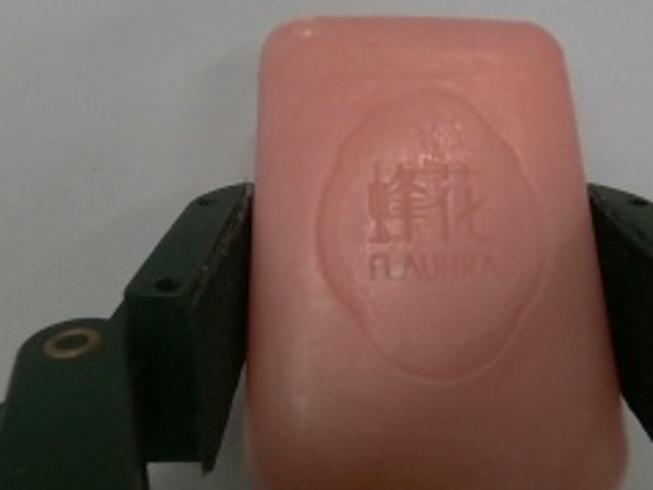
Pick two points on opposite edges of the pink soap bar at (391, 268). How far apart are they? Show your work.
Physical size ≈ 4.7 cm
Edge pixels: (253, 268), (596, 268)
Size in pixels = 596 - 253 = 343 px
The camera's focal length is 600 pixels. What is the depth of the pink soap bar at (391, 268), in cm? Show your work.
Depth = focal length * physical size / size in pixels = 600 * 4.7 / 343 = 8.2 cm
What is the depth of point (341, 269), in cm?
7.9
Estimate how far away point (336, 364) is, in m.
0.076
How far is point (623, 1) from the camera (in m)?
0.137
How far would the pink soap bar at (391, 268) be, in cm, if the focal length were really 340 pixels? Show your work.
Depth = focal length * physical size / size in pixels = 340 * 4.7 / 343 = 4.7 cm
